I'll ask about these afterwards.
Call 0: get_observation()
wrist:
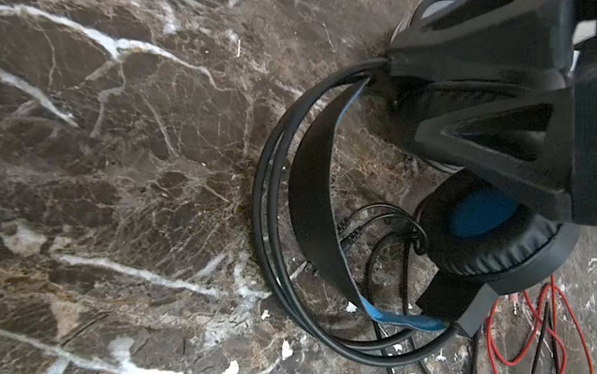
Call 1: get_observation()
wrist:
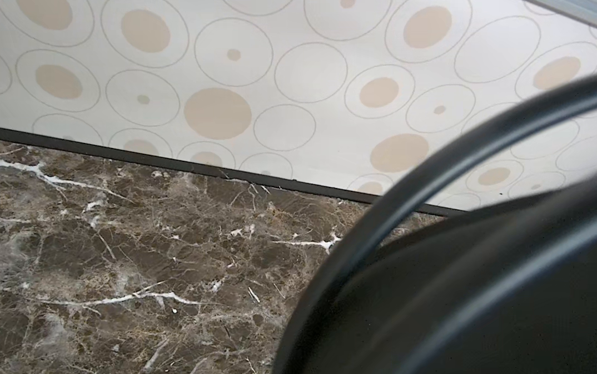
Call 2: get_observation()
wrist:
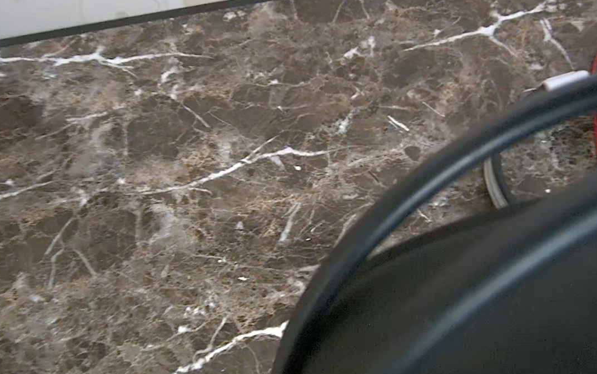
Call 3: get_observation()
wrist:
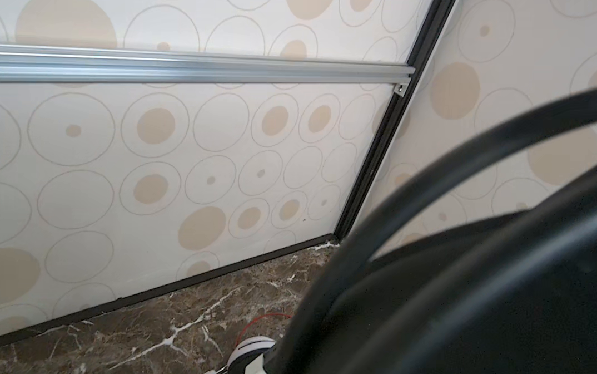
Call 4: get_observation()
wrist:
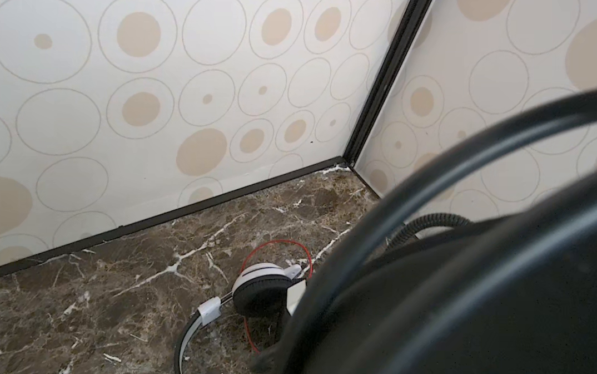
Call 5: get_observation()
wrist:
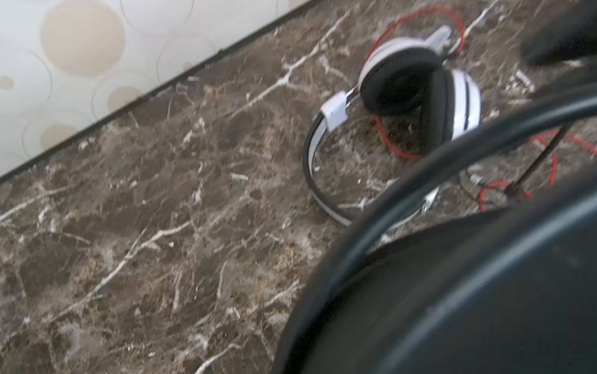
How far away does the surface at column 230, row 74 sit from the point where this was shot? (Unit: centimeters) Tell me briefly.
I'd estimate 57.2 cm.

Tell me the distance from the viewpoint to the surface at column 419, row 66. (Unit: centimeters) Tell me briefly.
Its depth is about 44.5 cm.

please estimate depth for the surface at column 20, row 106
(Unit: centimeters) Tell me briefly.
It's roughly 49.7 cm from the lens.

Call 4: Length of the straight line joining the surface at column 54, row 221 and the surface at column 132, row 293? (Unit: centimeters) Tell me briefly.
17.3 cm

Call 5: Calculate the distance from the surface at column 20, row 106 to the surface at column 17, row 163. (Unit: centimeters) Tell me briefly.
About 9.8 cm, straight-line.

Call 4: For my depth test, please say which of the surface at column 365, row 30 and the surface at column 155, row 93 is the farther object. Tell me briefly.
The surface at column 365, row 30 is the farther one.

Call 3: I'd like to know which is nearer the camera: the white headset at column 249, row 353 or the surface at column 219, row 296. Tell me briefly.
The white headset at column 249, row 353.

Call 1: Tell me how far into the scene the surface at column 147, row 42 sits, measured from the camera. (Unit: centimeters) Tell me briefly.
Looks like 47.3 cm.

